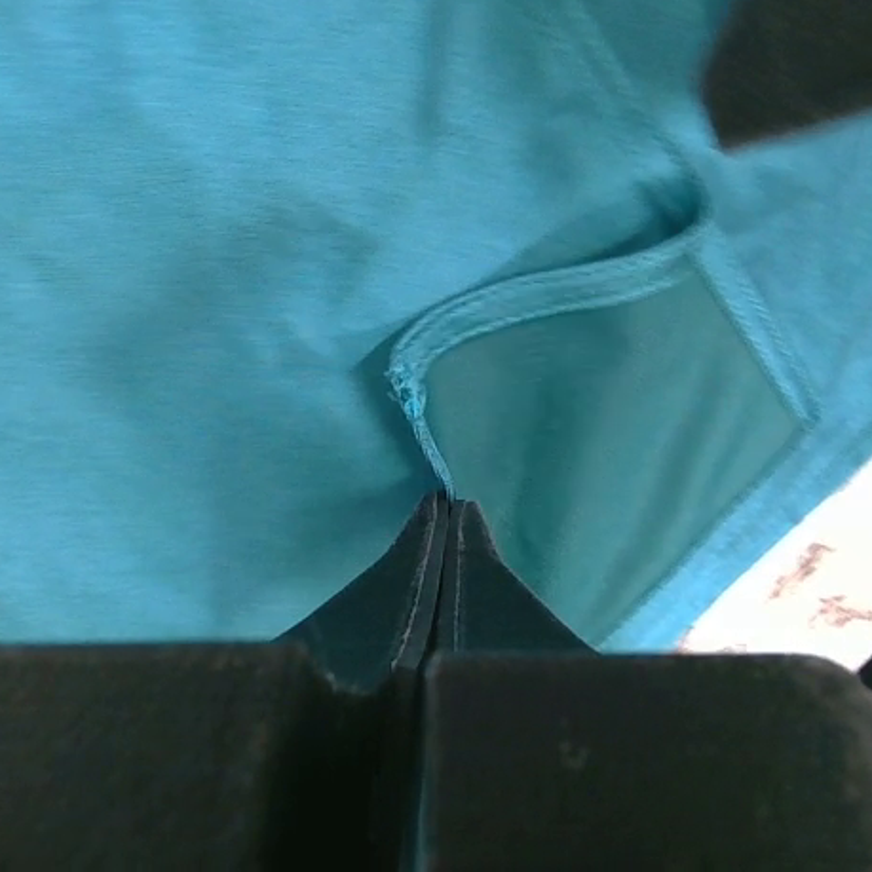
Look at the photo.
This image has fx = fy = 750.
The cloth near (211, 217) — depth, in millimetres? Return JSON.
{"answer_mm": 123}

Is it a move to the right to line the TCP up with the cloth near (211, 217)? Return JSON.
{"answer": false}

